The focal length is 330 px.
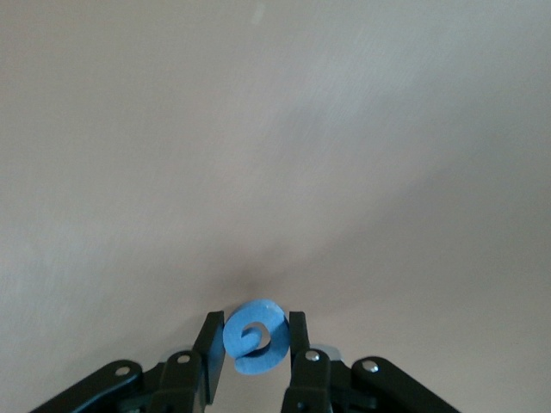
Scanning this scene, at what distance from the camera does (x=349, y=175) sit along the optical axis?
0.187 m

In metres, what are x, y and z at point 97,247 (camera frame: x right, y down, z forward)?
(-0.094, 0.021, 0.174)

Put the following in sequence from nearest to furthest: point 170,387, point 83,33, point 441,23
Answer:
1. point 170,387
2. point 83,33
3. point 441,23

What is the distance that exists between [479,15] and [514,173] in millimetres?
95

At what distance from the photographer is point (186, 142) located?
176 mm

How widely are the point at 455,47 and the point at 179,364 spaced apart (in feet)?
0.705

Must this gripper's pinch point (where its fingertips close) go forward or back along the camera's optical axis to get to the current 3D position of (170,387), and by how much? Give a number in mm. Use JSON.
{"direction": "back", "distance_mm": 68}

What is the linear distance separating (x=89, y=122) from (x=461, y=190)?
210 millimetres

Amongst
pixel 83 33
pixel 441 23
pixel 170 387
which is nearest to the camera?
pixel 170 387

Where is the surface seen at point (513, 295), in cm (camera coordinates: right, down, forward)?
(14.4, 5.4, 20.1)

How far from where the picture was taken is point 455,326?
198mm

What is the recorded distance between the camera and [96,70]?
17.0cm

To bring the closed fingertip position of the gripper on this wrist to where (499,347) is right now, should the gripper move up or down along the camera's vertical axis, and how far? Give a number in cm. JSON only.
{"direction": "down", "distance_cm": 2.6}

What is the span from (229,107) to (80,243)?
10.6 centimetres

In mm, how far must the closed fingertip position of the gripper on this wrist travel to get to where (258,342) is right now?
15

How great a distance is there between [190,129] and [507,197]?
189 millimetres

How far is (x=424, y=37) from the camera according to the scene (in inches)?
7.43

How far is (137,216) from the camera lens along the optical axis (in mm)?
175

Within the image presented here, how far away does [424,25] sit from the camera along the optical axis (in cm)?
18.8

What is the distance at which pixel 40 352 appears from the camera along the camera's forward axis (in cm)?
17.2

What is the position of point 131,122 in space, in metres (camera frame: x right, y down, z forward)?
(-0.076, -0.045, 0.173)

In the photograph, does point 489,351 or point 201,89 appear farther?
point 489,351

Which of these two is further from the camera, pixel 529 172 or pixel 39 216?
pixel 529 172

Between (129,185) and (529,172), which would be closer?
(129,185)

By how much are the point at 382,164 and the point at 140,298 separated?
15.2 centimetres

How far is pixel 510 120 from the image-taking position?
0.645 ft

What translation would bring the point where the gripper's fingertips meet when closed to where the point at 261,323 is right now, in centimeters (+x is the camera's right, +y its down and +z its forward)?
(0.2, 0.2, 1.4)
